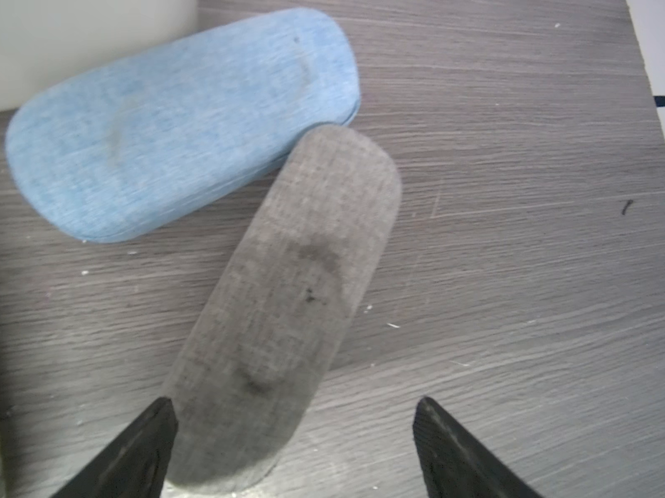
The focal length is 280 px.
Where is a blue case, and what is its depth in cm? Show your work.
Position in the image: (132, 144)
Edges: (21, 191), (353, 56)
Size in the image = √((353 - 21)² + (191 - 56)²) = 358 px
Actual size ≈ 14.6 cm
Distance from the camera = focal length · actual size / size in the image = 280 · 14.6 / 358 = 11.4 cm
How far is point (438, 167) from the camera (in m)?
0.181
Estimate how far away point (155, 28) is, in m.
0.126
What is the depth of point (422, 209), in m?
0.174
